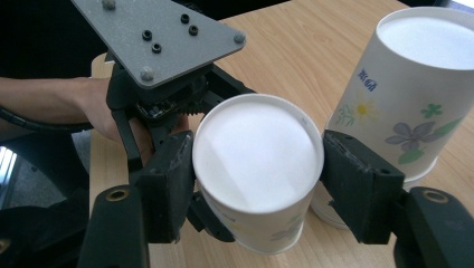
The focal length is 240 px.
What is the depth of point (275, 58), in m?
0.401
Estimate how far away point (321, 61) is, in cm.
38.4
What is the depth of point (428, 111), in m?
0.113
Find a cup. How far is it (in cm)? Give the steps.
Position in the image: (258, 153)
Edge pixels: (194, 150), (313, 189)
Span in the image = √((313 - 194)² + (189 - 150)²) = 125 px
Real span ≈ 4.5 cm
Distance = focal length · real span / span in the image = 240 · 4.5 / 125 = 8.6 cm
